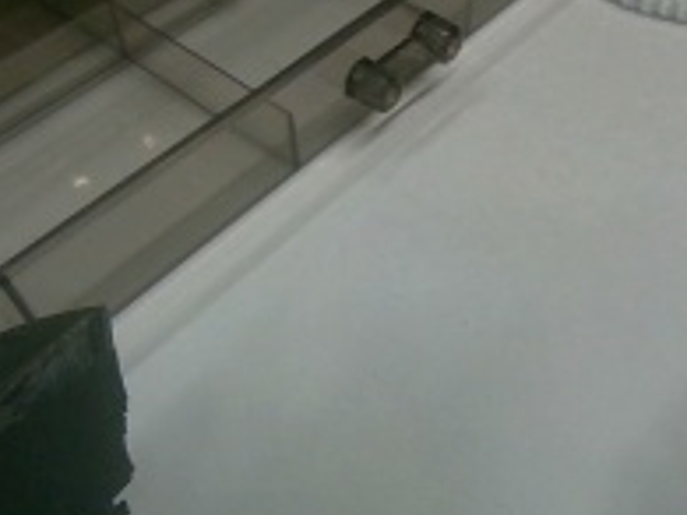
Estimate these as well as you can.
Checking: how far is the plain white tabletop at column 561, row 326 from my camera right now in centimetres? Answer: 16.5 cm
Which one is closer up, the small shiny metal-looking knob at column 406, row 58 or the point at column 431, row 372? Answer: the point at column 431, row 372
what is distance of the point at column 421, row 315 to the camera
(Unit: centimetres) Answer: 16.9 cm
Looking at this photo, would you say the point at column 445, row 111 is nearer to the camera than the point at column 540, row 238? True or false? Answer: false
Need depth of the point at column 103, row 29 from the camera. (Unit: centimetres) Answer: 23.7 cm
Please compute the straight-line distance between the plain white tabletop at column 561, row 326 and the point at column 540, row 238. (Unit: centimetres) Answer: 2.5 cm
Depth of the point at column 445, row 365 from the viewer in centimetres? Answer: 16.1 cm
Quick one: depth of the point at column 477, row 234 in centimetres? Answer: 18.3 cm
